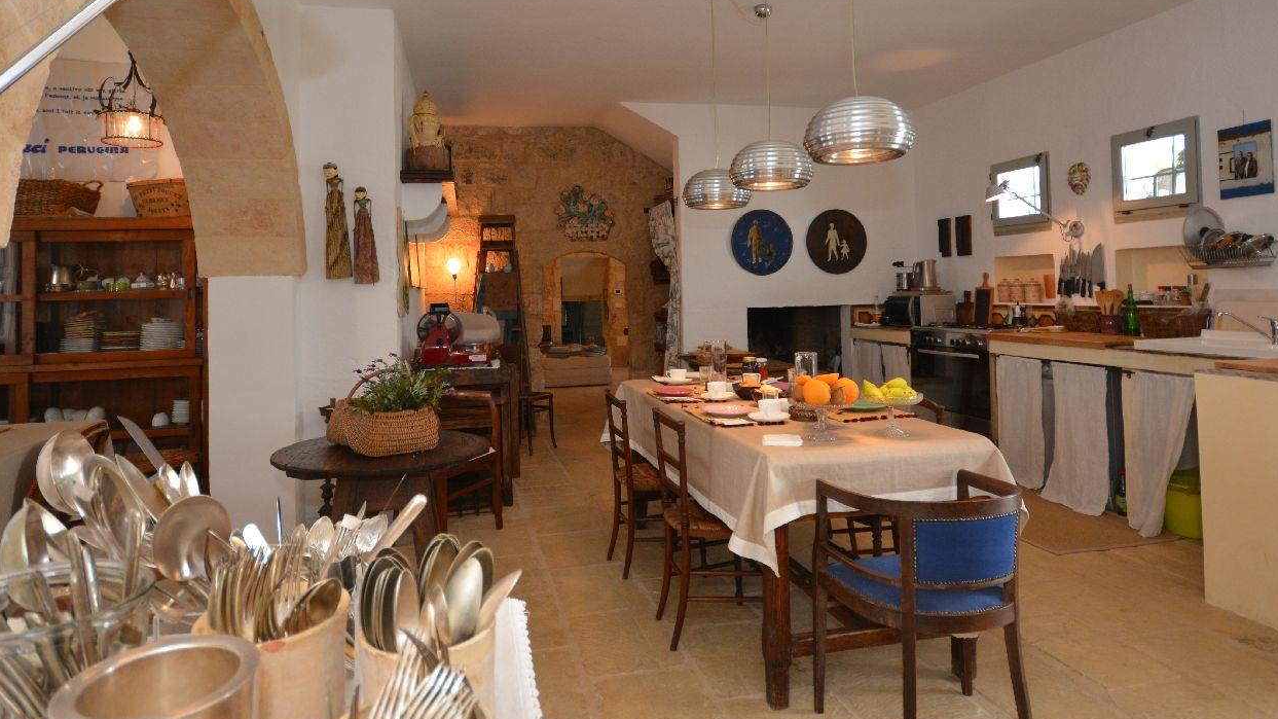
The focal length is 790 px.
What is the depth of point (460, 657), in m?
0.710
